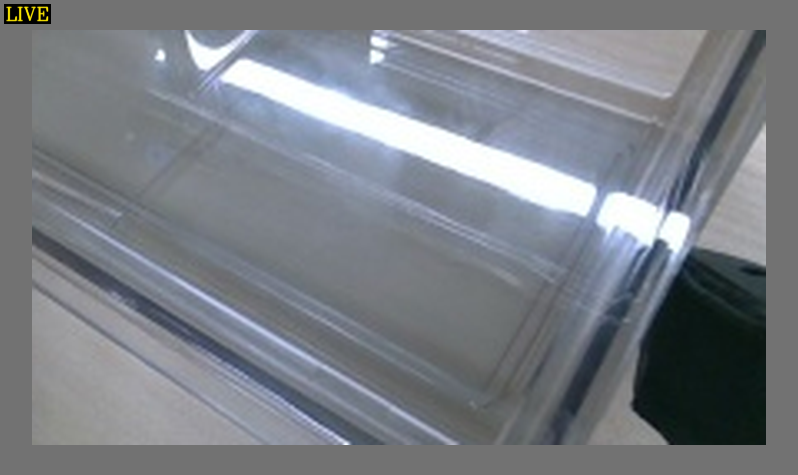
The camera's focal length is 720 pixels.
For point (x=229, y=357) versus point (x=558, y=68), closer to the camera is point (x=229, y=357).
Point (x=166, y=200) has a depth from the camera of 22 cm.
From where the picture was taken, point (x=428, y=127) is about 24 cm away.
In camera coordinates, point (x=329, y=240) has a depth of 21 cm.
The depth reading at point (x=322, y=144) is 23 cm.
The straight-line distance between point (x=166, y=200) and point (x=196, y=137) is 3 cm.
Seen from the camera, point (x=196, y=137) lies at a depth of 23 cm.
